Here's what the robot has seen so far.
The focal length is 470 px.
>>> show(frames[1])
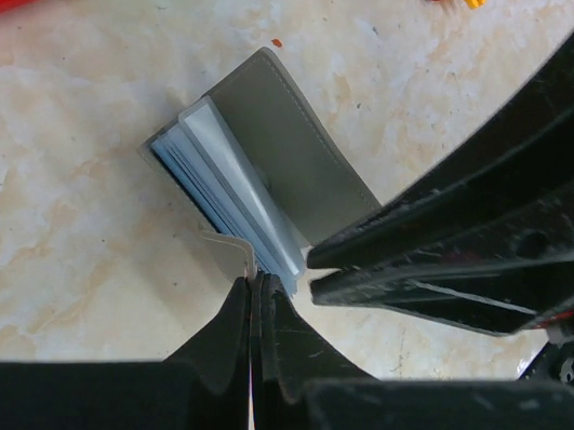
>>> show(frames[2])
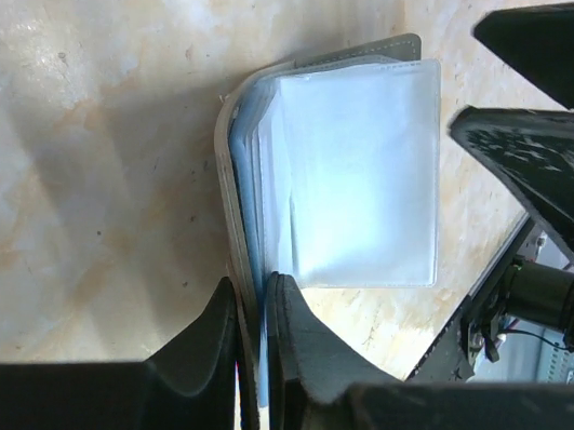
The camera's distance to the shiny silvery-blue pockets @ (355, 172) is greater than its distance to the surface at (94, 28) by 5.5cm.
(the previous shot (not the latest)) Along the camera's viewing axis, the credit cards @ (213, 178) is 19.0cm out.
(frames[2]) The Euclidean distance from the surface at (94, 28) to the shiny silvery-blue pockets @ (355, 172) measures 10.3cm.
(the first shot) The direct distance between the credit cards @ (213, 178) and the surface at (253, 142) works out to 2.4cm.
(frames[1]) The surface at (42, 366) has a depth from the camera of 3.3cm.
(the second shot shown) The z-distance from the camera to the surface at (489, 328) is 47.1cm.
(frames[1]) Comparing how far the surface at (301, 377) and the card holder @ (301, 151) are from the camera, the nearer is the surface at (301, 377).
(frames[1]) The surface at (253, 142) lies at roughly 19.9cm from the camera.
